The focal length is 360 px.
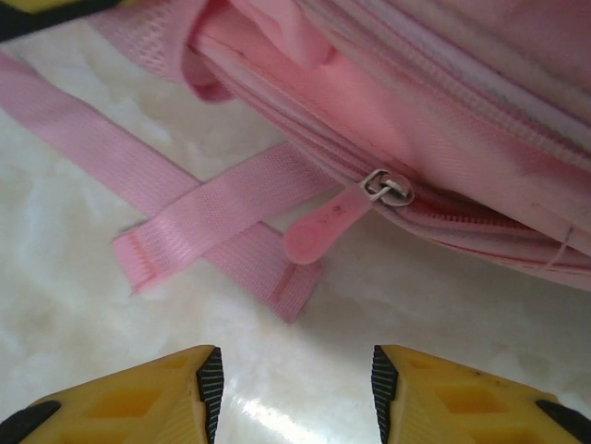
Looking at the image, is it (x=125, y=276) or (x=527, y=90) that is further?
(x=125, y=276)

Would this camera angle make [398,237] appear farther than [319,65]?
Yes

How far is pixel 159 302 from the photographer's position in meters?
0.155

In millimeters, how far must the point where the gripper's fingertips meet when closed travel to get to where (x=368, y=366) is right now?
48

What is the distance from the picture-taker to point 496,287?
0.124 metres

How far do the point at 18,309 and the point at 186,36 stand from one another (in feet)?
0.509

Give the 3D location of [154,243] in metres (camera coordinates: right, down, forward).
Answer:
(-0.061, 0.008, 0.157)

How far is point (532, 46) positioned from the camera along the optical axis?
0.059m

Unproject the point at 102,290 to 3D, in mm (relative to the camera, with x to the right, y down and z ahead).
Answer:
(-87, 29, 162)

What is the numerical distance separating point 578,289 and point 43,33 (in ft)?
0.851

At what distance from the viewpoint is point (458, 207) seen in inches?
4.27

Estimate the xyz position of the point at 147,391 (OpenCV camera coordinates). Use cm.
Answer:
(-2.9, 3.2, 7.1)

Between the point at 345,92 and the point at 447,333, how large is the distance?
8.8 cm

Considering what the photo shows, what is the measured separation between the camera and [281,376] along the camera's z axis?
0.139 meters

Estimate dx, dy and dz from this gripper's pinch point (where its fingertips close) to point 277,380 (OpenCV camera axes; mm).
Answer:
(-8, 24, 46)

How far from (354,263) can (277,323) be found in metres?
0.038

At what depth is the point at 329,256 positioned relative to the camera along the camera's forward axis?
0.138 metres

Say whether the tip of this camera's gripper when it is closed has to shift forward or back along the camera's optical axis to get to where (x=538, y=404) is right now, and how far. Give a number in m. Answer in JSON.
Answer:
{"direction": "back", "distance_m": 0.032}

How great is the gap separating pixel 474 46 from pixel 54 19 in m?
0.086

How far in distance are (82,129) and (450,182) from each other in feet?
0.543

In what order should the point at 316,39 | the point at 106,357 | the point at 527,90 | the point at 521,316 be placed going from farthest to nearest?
the point at 106,357 > the point at 521,316 > the point at 316,39 > the point at 527,90

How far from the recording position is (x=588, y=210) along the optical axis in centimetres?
6.7

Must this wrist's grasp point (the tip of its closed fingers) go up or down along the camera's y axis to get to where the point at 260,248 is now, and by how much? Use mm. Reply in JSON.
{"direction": "up", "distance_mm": 26}

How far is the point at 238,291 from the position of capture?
14.6 cm

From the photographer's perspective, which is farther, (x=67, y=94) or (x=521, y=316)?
(x=67, y=94)

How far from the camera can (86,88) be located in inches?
6.85

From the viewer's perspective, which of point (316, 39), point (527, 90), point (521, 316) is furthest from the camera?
point (521, 316)
